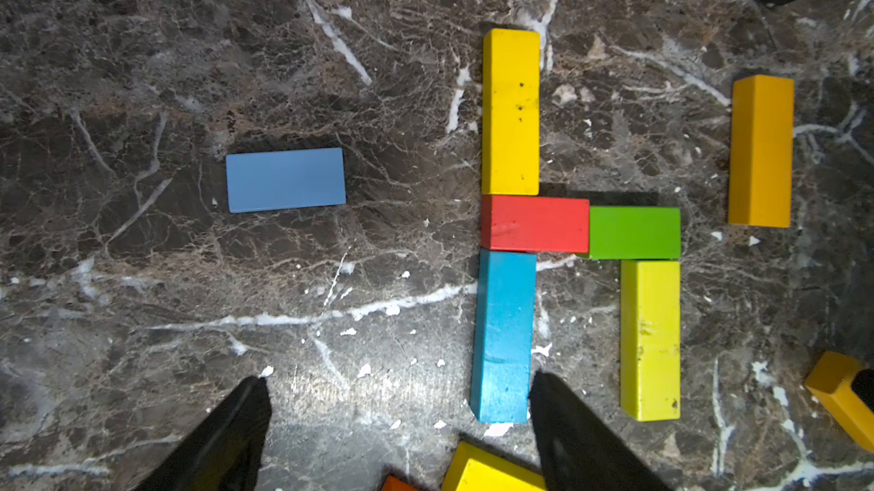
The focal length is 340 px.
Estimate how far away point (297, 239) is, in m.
0.197
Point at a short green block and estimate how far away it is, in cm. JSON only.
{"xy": [633, 232], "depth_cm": 20.4}
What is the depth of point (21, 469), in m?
0.176
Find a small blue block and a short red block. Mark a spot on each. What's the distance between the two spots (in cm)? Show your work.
Small blue block: pixel (285, 179), depth ~ 18.3 cm
Short red block: pixel (527, 223), depth ~ 19.6 cm
Difference across the image ~ 13.5 cm
Depth difference = 19.6 - 18.3 = 1.3 cm
Total distance = sqrt(difference across the image**2 + depth difference**2) = sqrt(13.5**2 + 1.3**2) = 13.6 cm
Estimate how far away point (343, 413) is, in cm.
19.7
